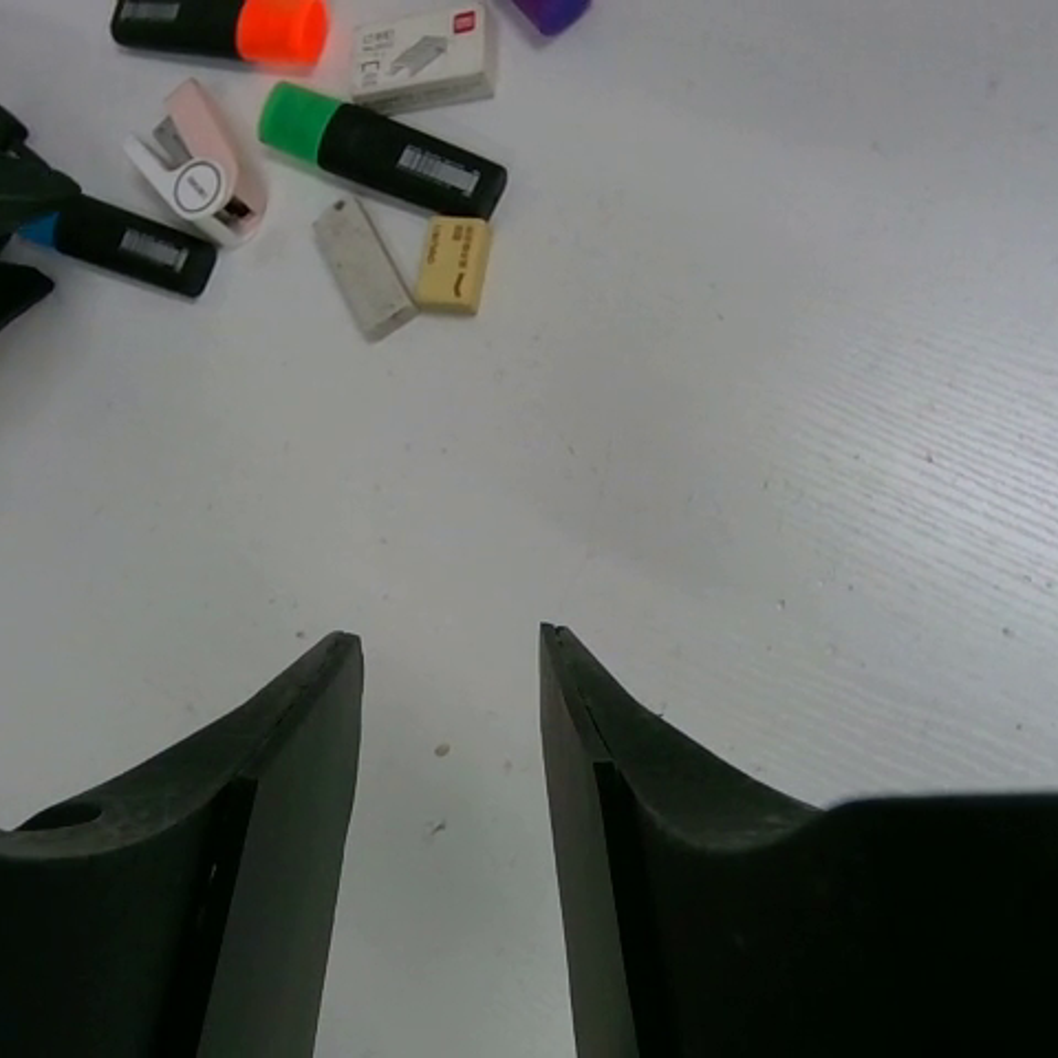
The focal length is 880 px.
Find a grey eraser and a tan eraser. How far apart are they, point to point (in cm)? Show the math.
Grey eraser: at (362, 270), depth: about 32.6 cm
Tan eraser: at (452, 261), depth: about 31.4 cm
Gap in the image plane: about 3.4 cm
Depth gap = 32.6 - 31.4 = 1.2 cm
Distance = sqrt(gap in the image plane^2 + depth gap^2) = sqrt(3.4^2 + 1.2^2) = 3.6 cm
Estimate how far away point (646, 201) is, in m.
0.307
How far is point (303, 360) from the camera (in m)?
0.343
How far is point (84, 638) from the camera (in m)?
0.361
